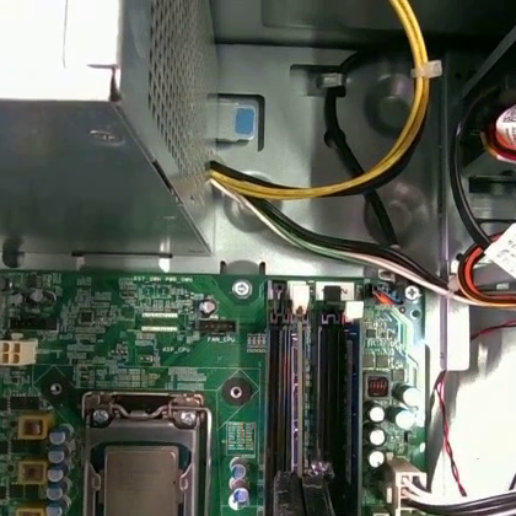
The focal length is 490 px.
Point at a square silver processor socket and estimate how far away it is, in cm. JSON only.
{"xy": [143, 494], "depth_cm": 19.6}
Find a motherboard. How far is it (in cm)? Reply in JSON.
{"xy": [74, 417], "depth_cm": 20.2}
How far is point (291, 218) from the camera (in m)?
0.220
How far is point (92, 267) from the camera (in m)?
0.210
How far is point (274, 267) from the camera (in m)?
0.218
